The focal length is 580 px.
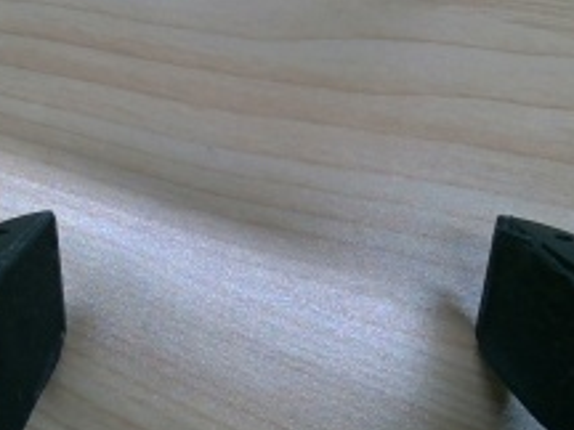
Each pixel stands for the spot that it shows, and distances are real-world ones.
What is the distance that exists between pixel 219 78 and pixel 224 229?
0.127 ft

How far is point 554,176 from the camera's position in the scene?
126mm

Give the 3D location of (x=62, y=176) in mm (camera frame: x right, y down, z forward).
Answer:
(-46, -8, 115)

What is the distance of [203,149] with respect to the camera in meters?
0.12

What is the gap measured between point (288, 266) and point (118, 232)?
34 millimetres

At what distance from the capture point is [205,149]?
12.1cm

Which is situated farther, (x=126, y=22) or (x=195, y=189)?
(x=126, y=22)

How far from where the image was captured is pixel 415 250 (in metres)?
0.11

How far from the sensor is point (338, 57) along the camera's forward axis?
0.450ft

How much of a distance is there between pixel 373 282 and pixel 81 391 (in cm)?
5.6

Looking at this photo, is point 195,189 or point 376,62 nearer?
point 195,189

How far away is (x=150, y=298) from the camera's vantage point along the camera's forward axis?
0.10 metres

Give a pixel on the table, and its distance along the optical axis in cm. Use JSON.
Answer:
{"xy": [235, 83], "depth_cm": 13.1}

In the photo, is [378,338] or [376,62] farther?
[376,62]

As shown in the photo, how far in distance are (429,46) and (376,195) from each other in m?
0.04

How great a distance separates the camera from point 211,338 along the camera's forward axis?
101 mm

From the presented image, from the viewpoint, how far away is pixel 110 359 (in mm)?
98

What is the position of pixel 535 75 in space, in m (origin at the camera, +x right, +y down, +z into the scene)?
(0.056, -0.032, 0.140)
